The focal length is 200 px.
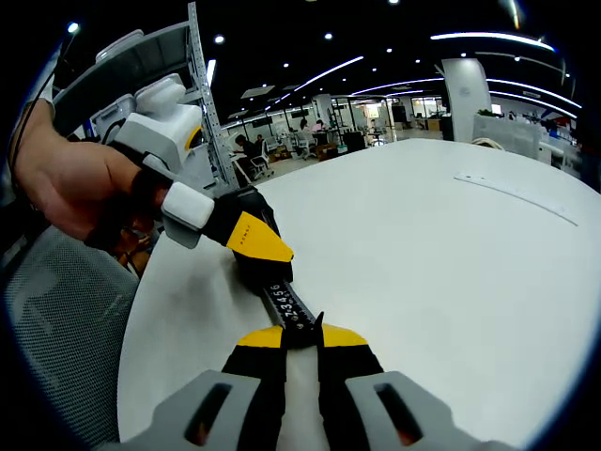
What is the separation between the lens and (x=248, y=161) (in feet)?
12.939

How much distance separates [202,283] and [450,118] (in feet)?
18.846

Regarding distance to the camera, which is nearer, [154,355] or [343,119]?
[154,355]

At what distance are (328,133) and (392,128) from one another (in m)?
2.248

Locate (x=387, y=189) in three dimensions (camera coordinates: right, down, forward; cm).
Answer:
(14.2, -7.4, 31.2)

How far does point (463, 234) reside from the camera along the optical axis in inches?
6.42

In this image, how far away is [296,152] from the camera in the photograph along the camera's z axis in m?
5.295

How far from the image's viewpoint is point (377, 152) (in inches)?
24.31

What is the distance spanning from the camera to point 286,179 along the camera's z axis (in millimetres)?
536

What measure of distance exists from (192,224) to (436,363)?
17.2cm

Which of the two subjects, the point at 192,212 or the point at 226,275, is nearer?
the point at 192,212

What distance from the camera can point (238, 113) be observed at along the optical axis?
5.179 meters

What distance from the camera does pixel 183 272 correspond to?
0.239m

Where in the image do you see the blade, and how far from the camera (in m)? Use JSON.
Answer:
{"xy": [289, 304], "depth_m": 0.130}

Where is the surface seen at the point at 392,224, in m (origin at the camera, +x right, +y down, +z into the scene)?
(0.104, -0.010, 0.219)

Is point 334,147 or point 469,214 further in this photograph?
point 334,147

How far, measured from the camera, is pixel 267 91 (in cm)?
459.7

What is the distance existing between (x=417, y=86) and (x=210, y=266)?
719.5 cm
